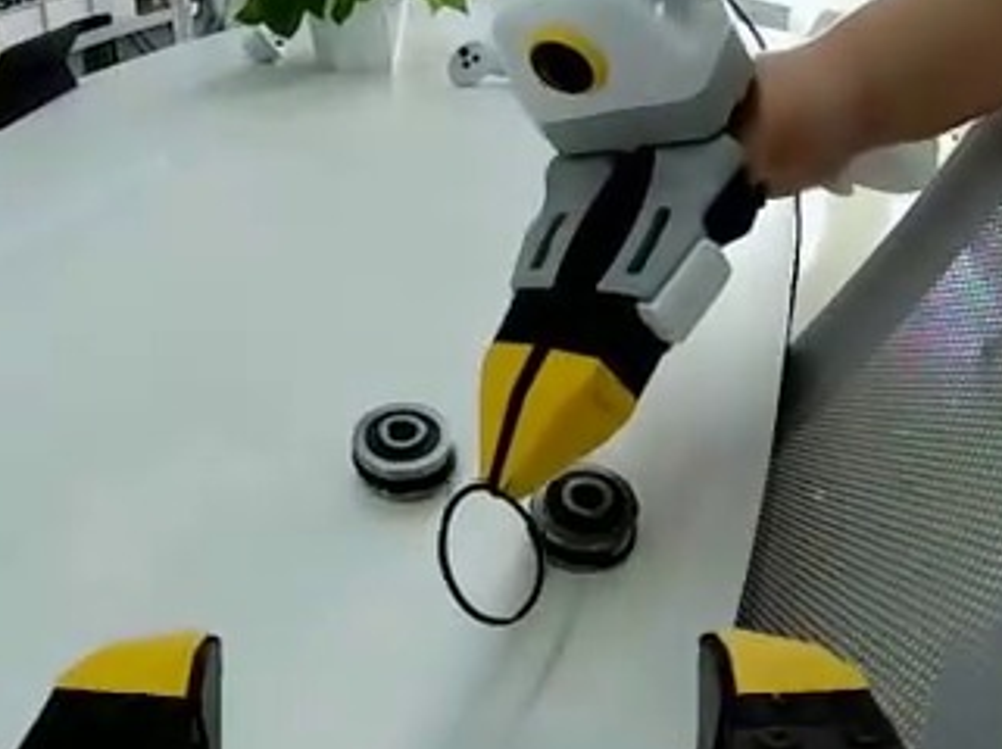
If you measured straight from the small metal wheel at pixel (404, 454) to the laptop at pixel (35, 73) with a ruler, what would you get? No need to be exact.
99 centimetres
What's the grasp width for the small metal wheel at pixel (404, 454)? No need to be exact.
4 centimetres
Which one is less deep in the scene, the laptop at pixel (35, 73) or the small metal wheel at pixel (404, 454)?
the small metal wheel
